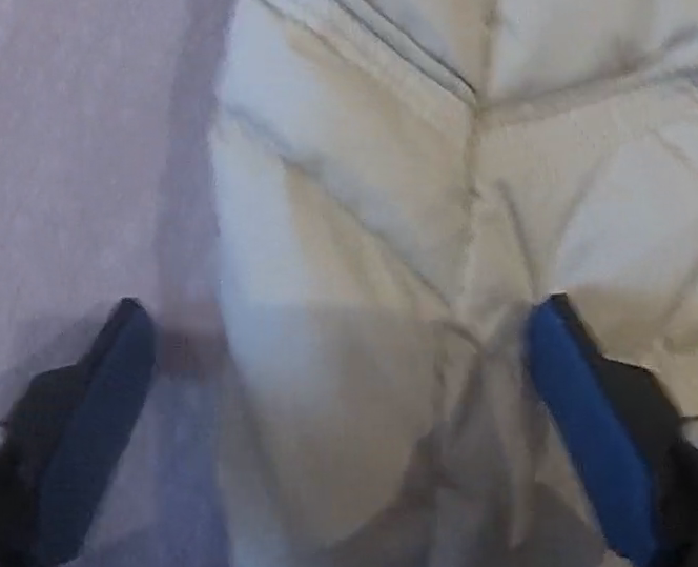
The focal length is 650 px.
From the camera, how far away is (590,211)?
0.367 feet

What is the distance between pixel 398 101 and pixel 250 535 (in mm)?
79

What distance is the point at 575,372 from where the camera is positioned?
94mm

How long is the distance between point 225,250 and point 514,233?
0.049 metres

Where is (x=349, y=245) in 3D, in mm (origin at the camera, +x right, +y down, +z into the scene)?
(0, -6, 105)

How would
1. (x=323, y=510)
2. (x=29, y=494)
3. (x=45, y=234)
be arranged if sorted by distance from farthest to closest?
(x=45, y=234) → (x=323, y=510) → (x=29, y=494)

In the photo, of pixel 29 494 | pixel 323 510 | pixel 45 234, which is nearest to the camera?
pixel 29 494

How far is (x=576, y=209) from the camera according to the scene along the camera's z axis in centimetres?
11.1

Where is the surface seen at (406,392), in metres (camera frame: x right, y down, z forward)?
(0.009, 0.018, 0.103)

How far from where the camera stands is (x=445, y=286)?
0.106m

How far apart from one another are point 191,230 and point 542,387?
0.247 ft

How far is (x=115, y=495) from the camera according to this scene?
0.125m

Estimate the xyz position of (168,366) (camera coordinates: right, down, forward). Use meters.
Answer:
(-0.037, 0.018, 0.129)

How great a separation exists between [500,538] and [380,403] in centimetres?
3.3

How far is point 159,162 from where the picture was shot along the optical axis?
129 mm

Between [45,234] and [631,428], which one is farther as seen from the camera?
[45,234]

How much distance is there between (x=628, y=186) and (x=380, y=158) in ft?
0.159

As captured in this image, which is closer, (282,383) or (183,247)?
(282,383)

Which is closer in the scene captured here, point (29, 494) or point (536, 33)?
point (29, 494)

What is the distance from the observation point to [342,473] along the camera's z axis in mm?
100

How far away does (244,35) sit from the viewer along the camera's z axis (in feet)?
0.369

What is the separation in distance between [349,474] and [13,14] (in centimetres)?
11.4

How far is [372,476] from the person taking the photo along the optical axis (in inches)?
3.98
